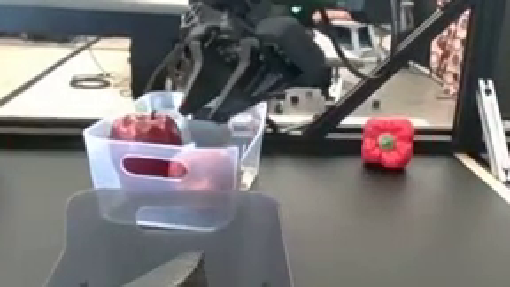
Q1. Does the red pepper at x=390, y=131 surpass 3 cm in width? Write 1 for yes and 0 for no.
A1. 1

